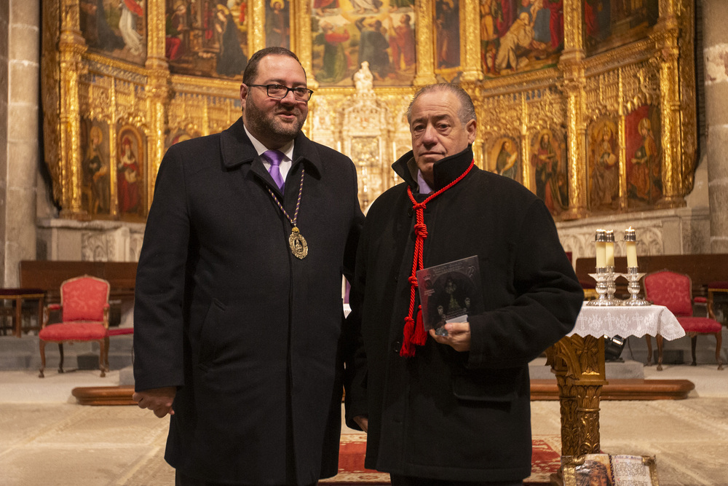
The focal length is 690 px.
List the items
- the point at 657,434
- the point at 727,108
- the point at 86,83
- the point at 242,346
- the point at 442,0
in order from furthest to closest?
the point at 442,0
the point at 86,83
the point at 727,108
the point at 657,434
the point at 242,346

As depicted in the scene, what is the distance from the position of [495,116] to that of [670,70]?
12.1 feet

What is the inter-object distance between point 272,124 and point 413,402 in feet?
3.01

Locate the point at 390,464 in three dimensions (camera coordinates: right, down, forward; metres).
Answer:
(0.07, 0.58, 1.80)

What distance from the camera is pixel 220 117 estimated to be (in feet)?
45.3

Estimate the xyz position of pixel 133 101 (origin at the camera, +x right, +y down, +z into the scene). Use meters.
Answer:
(-4.26, -2.61, 12.73)

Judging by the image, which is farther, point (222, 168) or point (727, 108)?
point (727, 108)

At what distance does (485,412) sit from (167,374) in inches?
34.2

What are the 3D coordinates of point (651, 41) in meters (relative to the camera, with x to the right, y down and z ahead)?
(4.57, -3.19, 10.96)

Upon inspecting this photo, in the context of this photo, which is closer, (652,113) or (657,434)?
(657,434)

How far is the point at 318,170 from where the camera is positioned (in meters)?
2.21

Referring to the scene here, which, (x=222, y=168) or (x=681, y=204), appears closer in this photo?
(x=222, y=168)

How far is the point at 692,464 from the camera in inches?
167

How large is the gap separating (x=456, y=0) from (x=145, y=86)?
254 inches

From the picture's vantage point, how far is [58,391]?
22.3ft

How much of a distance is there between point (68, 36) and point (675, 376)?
1021 cm

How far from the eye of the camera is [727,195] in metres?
9.77

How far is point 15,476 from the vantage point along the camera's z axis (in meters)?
4.12

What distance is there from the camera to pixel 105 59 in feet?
39.9

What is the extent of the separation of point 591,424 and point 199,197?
2772mm

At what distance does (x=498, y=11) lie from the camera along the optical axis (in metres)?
13.8

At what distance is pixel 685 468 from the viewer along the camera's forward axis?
162 inches

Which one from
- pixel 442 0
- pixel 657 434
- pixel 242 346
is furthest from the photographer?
pixel 442 0
